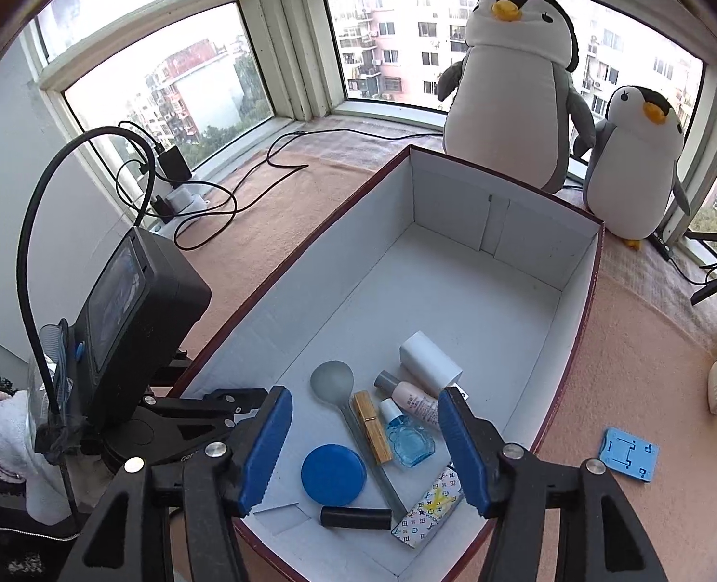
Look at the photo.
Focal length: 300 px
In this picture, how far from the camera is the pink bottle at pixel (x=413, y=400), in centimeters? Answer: ~20.7 centimeters
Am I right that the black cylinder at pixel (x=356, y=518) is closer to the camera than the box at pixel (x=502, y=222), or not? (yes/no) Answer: Yes
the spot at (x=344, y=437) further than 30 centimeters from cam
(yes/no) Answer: No
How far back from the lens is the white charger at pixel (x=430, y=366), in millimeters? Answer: ~204 millimeters
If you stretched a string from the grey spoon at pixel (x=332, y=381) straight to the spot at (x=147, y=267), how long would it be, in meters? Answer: ~0.181 meters
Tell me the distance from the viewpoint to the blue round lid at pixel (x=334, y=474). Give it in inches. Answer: ~7.4 inches
